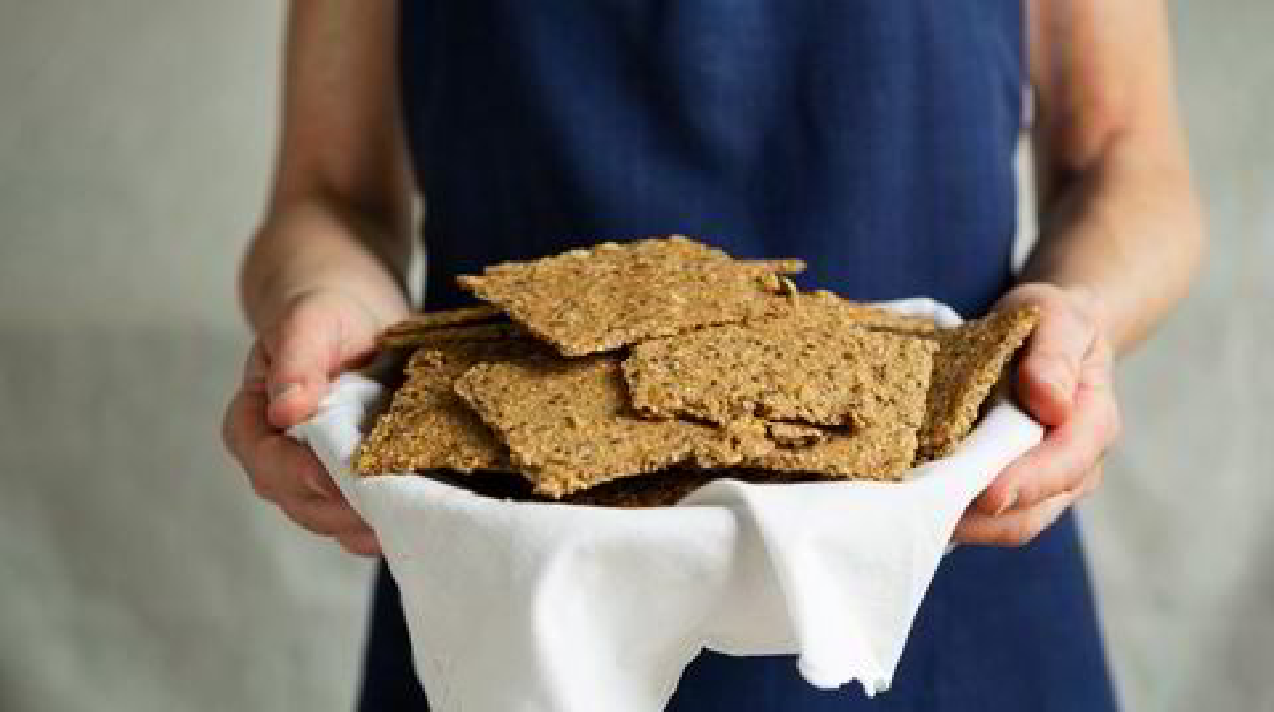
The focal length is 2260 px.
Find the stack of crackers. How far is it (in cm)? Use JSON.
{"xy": [675, 381], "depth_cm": 76.2}
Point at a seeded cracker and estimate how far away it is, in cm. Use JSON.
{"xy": [630, 293], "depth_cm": 82.9}
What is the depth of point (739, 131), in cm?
97.7
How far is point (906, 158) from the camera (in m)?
0.991
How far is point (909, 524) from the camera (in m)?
0.720
